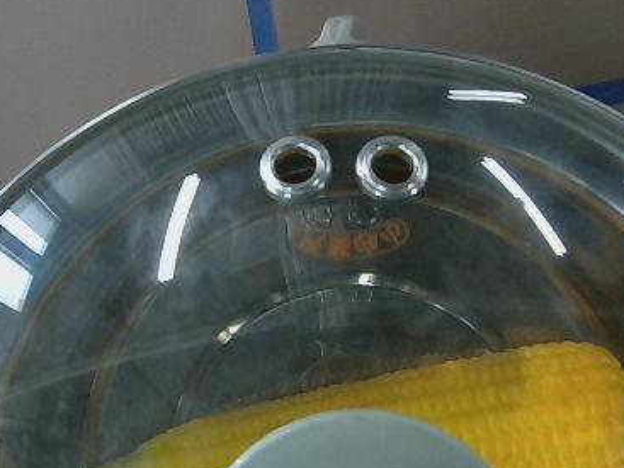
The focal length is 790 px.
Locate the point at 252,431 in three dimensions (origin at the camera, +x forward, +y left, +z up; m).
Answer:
(0.233, 0.018, -0.059)

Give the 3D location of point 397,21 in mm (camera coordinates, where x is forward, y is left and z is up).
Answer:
(331, -35, 89)

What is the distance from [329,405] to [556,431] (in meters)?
0.065

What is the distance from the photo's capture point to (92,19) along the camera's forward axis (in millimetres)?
338

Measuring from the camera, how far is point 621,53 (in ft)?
1.066

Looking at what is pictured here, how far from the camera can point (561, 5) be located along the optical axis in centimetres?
32.7

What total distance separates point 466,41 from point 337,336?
0.492 ft

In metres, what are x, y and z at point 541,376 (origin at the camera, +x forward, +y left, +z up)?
(0.228, -0.067, -0.042)

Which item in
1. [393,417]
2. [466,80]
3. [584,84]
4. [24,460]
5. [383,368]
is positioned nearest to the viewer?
[393,417]

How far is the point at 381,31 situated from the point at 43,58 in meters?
0.145

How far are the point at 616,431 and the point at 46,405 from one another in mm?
162

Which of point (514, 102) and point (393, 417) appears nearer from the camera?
point (393, 417)

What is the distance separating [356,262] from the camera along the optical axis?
24.0 centimetres

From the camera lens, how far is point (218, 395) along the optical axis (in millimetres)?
248

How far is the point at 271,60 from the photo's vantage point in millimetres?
192

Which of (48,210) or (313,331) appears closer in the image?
(48,210)

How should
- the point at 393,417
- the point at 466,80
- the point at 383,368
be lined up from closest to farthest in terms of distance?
the point at 393,417 → the point at 466,80 → the point at 383,368

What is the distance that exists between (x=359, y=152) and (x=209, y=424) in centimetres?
9.4

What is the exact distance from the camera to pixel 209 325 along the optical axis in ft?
0.807

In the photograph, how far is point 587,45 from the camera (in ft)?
1.069

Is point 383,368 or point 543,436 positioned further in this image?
point 383,368

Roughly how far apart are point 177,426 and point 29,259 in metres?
0.072

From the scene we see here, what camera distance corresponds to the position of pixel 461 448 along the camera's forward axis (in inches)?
5.91
